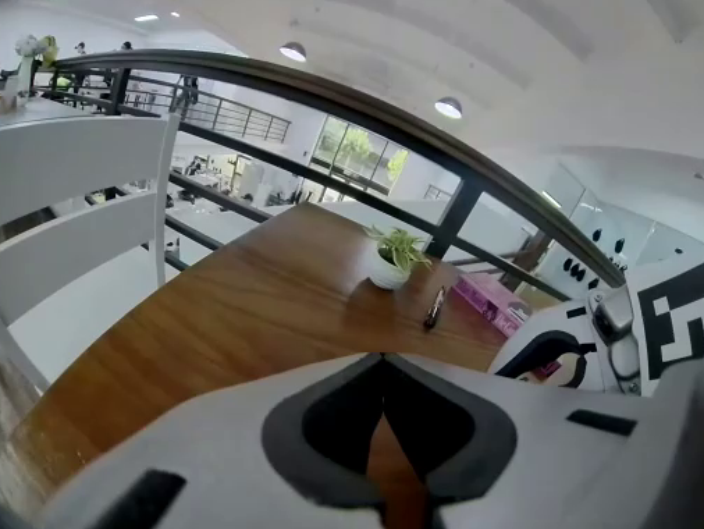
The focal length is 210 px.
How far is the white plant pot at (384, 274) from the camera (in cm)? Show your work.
True span ~ 4.8 cm
Opposite edges: (371, 264), (401, 284)
Span in the image = sqrt((401 - 371)**2 + (284 - 264)**2) = 36 px
Distance = focal length * true span / span in the image = 210 * 4.8 / 36 = 28.0 cm
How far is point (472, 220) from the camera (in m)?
2.091
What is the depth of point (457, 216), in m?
0.557
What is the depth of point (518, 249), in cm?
224.0
